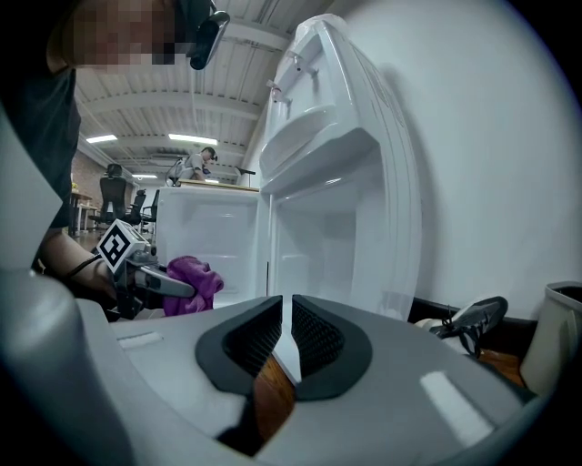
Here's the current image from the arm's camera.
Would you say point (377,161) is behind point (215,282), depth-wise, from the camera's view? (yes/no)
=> No
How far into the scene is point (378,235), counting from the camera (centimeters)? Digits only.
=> 13.4
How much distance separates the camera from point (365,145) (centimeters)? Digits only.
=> 13.0
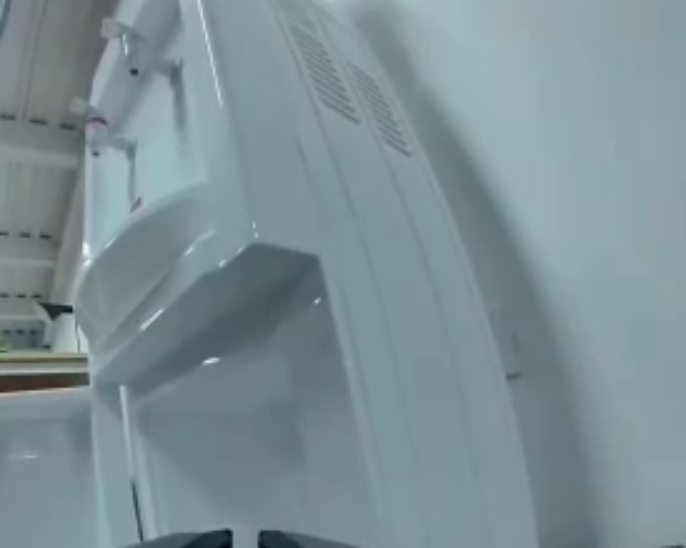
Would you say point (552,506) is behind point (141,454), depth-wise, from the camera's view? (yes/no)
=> Yes
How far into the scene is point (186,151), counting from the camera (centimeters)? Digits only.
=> 28.1
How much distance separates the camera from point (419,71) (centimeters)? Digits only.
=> 66.6
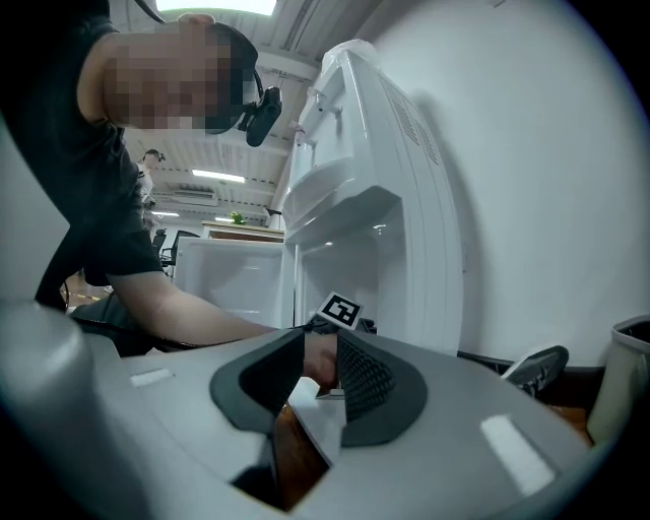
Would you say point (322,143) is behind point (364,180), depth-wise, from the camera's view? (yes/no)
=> Yes
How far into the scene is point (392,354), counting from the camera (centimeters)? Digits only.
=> 6.8
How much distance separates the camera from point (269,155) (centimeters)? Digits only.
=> 254.5
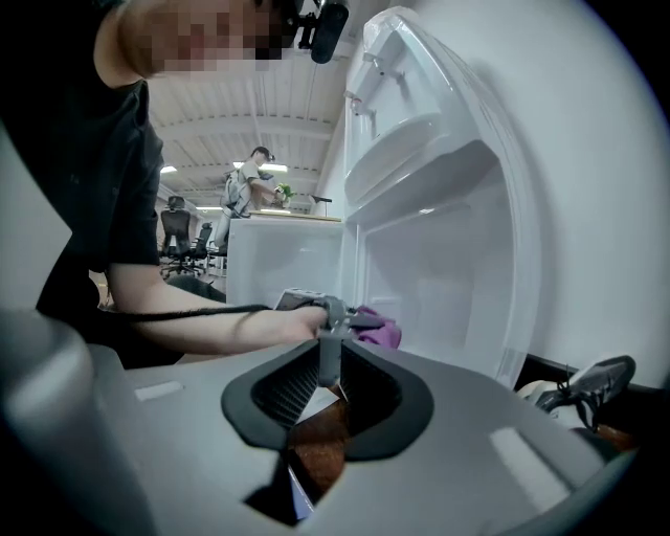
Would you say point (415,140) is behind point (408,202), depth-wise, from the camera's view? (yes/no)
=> No
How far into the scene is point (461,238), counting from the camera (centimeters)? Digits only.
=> 14.1
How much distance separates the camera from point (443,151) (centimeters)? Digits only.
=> 10.8
